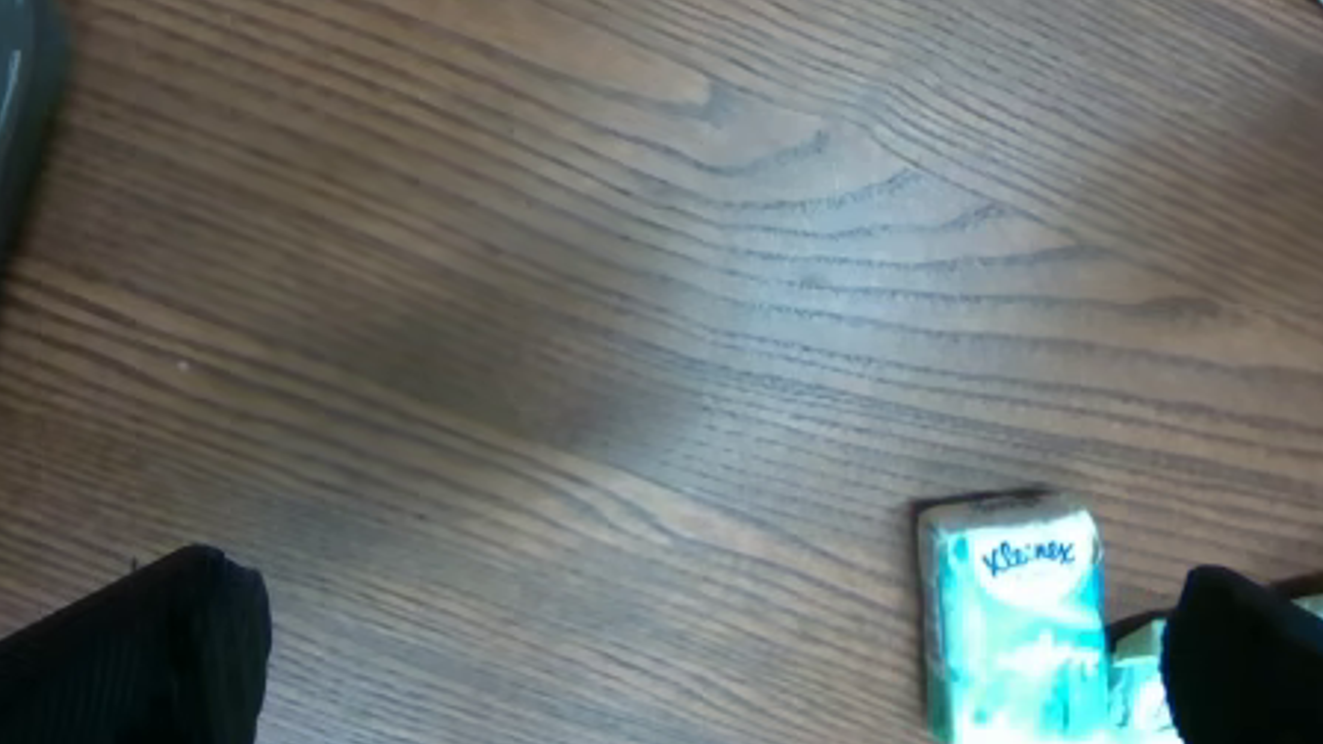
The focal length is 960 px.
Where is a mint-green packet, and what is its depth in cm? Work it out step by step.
Pixel: (1008, 547)
Edge pixels: (927, 635), (1104, 625)
Apparent span = √((1104 − 927)² + (635 − 625)²) = 177 px
Actual span ≈ 5.2 cm
Depth = focal length × actual span ÷ apparent span = 960 × 5.2 ÷ 177 = 28.2 cm
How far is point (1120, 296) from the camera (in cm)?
31.6
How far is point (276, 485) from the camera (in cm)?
28.2
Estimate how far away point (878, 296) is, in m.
0.304
